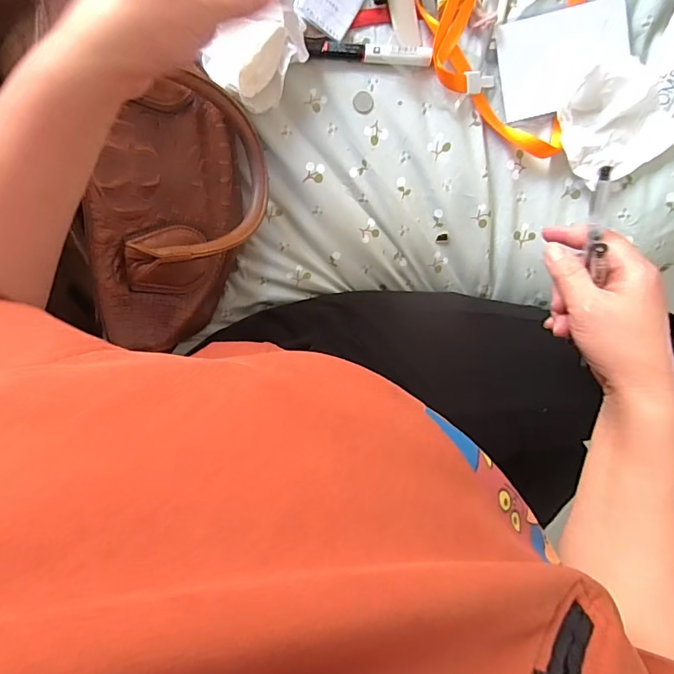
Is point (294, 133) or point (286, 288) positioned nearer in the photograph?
point (294, 133)

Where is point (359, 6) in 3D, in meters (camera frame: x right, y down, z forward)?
(0.020, -0.314, 0.422)

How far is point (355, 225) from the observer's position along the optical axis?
1.591 ft

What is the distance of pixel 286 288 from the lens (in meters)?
0.500

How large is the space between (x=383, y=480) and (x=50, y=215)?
9.56 inches

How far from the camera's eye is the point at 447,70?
0.430 metres

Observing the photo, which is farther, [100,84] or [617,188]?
[617,188]

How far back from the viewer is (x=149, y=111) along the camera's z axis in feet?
1.168

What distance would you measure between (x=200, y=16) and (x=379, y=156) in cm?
24.3

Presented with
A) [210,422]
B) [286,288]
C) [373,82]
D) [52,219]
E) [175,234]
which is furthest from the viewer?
[286,288]

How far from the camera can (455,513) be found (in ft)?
0.688

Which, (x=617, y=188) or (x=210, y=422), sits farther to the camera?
(x=617, y=188)

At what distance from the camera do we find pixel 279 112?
1.441ft

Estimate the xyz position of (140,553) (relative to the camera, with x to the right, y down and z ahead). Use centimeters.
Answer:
(-5.2, 5.7, 12.2)

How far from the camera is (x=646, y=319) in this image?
0.319 meters

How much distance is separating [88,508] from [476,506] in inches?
6.59

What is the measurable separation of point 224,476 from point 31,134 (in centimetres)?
21.1

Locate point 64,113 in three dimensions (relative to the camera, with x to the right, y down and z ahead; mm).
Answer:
(-148, -121, 233)

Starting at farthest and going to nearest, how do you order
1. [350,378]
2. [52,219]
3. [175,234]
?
[175,234] → [52,219] → [350,378]

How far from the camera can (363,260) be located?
504 mm

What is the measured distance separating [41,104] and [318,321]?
267 millimetres

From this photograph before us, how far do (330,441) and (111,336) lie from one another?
240 millimetres

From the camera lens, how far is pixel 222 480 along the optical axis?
15.3 cm
